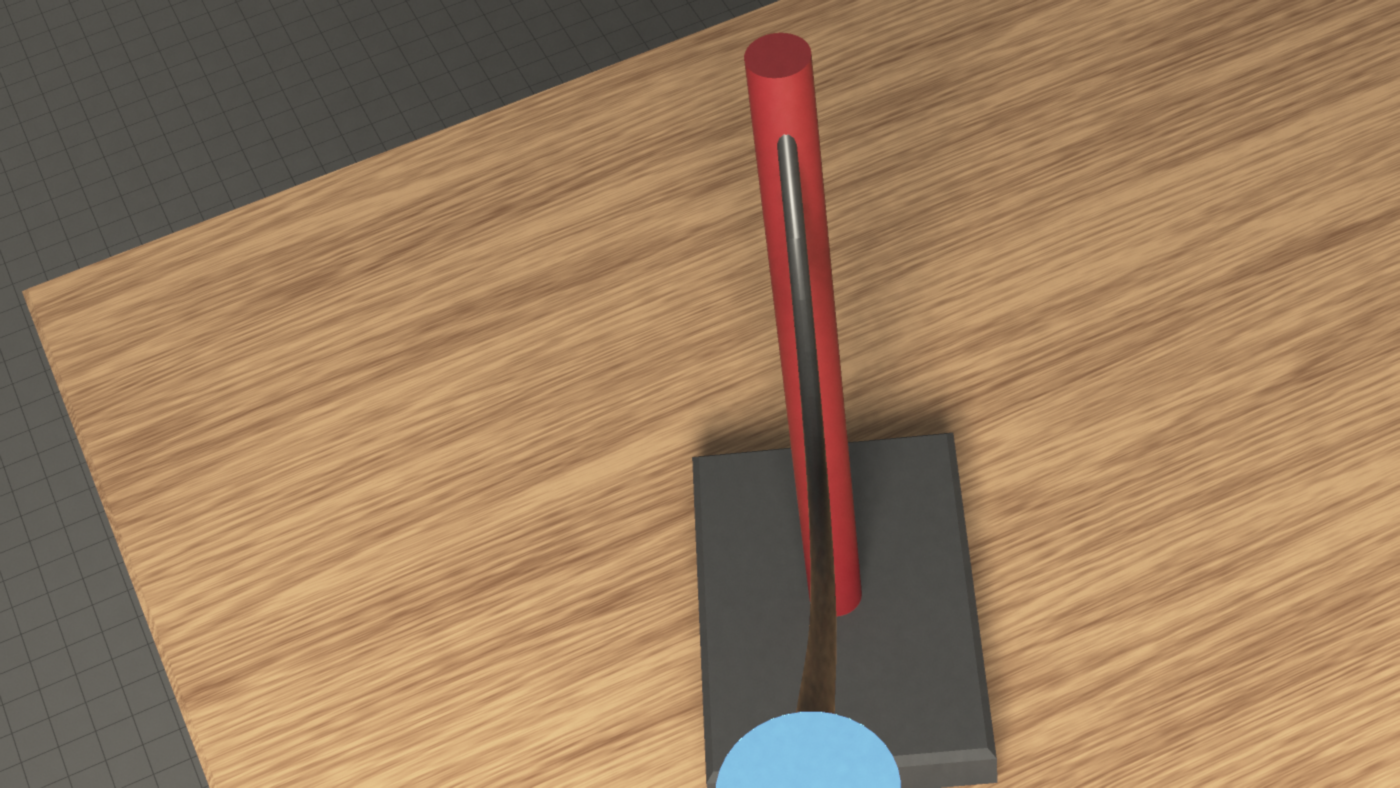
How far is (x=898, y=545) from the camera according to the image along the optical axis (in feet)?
2.097

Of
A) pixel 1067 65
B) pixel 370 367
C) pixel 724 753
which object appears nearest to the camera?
pixel 724 753

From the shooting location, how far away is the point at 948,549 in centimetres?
63.7

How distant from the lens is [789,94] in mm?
493

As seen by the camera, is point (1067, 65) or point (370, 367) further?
point (1067, 65)

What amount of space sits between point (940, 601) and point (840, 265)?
136mm

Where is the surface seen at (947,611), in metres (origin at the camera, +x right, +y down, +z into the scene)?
(0.062, 0.055, 0.624)

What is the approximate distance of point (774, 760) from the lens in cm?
21.1

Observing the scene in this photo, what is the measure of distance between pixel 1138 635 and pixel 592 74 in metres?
0.271

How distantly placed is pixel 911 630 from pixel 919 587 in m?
0.013

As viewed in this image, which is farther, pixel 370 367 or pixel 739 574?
pixel 370 367

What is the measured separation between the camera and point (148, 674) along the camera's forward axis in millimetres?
1565

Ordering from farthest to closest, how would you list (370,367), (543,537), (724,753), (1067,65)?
(1067,65) → (370,367) → (543,537) → (724,753)

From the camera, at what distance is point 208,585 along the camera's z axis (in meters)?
0.673

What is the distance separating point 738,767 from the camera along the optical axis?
0.692 ft

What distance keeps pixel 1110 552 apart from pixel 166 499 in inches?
10.27

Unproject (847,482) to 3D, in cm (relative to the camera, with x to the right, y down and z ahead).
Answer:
(3.5, 2.1, 59.1)

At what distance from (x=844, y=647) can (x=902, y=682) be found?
1.8 centimetres

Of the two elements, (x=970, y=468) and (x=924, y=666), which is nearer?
(x=924, y=666)

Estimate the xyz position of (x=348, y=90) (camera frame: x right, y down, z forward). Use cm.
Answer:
(-27.0, -23.3, 190.5)

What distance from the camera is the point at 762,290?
0.723 meters

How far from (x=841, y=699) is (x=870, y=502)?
6.1 centimetres

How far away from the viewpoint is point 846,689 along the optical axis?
61.2 cm
